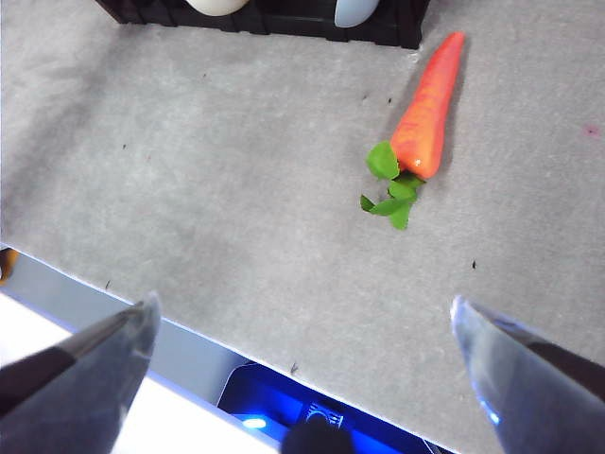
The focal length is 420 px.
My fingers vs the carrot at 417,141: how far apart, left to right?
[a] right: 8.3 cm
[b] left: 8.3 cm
a
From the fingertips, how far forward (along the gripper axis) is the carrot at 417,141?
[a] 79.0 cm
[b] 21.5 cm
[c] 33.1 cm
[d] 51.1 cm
b
